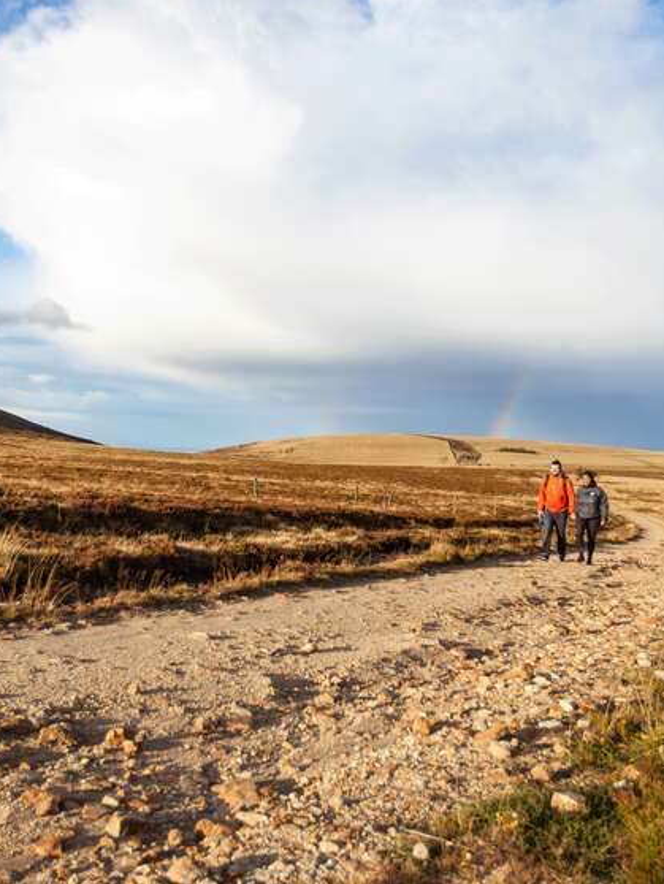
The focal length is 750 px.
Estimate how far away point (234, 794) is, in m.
5.43
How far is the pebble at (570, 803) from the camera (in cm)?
519.1
